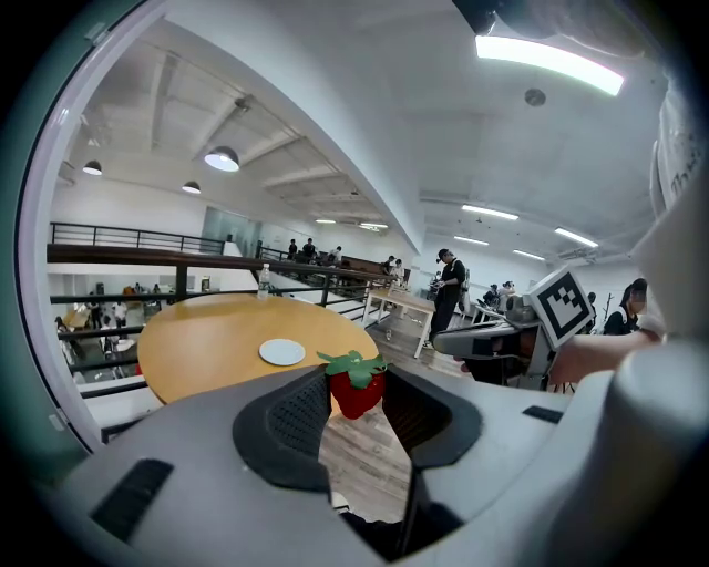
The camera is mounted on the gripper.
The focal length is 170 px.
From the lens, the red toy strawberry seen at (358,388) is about 0.09 m away.
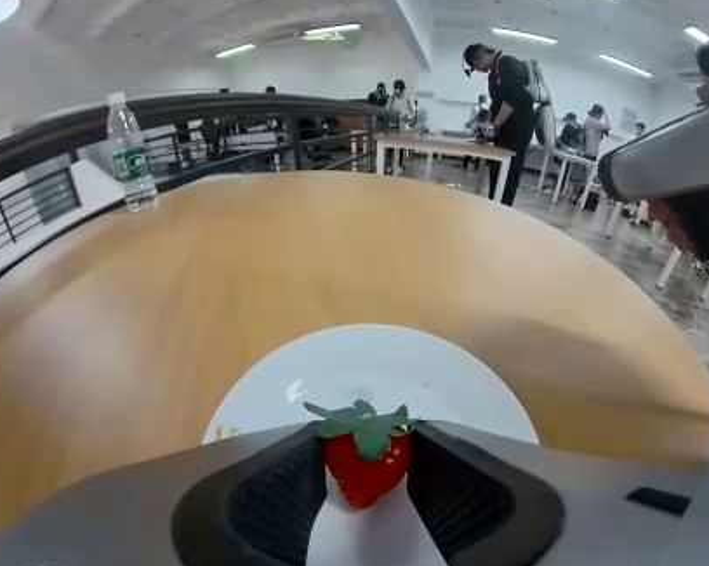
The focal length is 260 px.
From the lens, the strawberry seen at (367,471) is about 0.08 m away.
